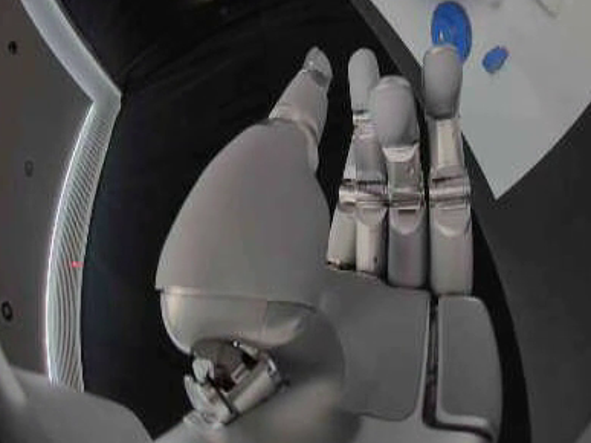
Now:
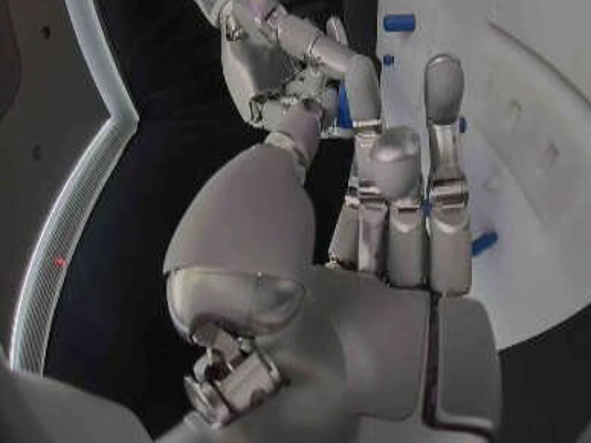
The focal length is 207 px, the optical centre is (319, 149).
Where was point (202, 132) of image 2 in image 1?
[187, 83]
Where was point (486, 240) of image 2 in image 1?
[498, 48]
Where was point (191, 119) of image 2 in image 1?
[174, 76]
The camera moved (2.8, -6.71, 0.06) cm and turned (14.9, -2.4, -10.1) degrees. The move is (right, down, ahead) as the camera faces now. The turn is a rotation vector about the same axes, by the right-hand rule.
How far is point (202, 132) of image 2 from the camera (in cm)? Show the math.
In image 1: (187, 83)
Lens distortion: too large to triangulate
Estimated depth ≈ 112.1 cm
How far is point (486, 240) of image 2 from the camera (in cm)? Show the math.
In image 1: (498, 48)
Lens distortion: too large to triangulate
Estimated depth ≈ 13.1 cm
